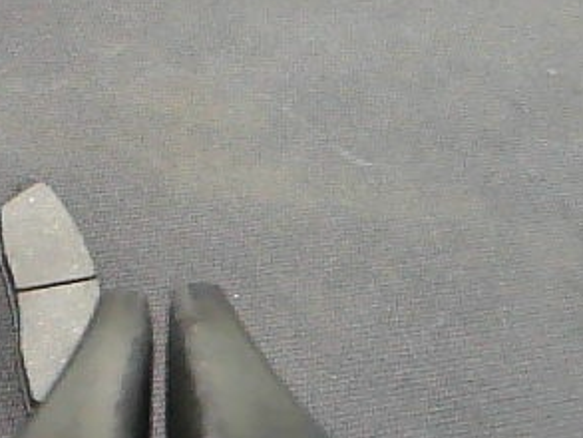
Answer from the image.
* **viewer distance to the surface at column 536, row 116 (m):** 0.530
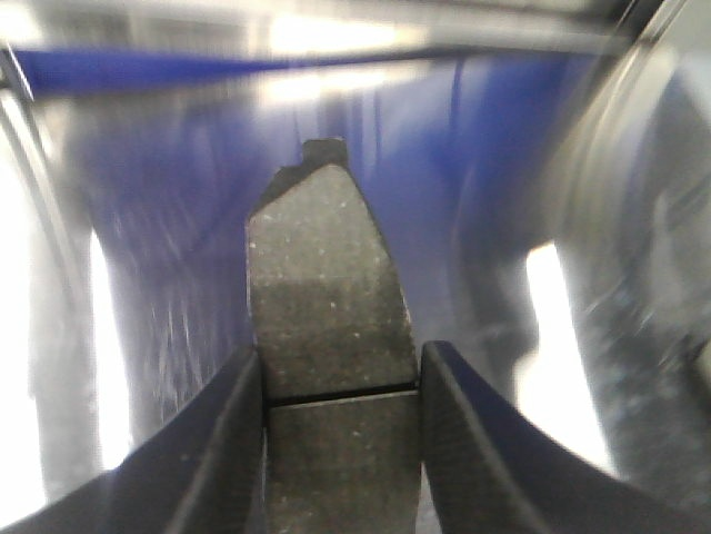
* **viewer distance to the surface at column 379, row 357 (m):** 0.115
